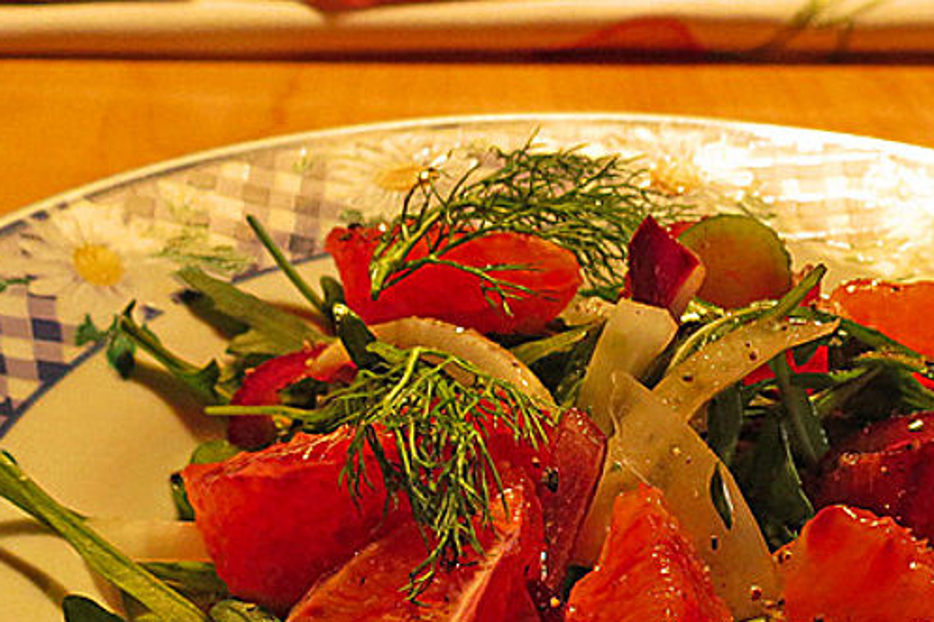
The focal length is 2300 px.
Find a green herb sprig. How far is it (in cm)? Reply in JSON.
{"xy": [425, 438], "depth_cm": 32.8}
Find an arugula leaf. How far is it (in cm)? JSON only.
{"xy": [74, 532], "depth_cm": 35.6}
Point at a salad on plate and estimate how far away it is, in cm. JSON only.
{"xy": [609, 575], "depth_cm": 32.0}
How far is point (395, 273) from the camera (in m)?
0.37
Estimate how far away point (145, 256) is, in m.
0.42
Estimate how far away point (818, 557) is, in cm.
33.3
